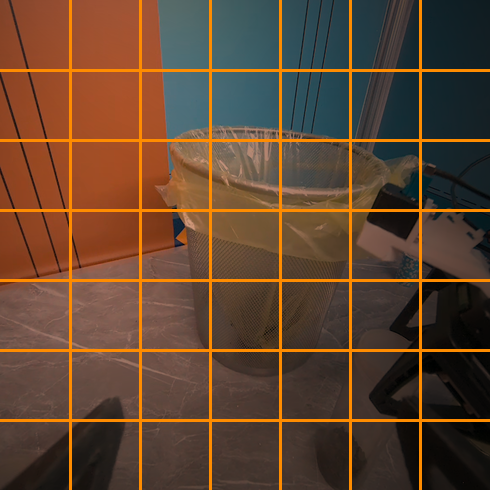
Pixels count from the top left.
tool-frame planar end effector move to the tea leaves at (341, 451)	right 7.9 cm, down 21.1 cm
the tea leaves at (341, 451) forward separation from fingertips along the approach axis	11.0 cm
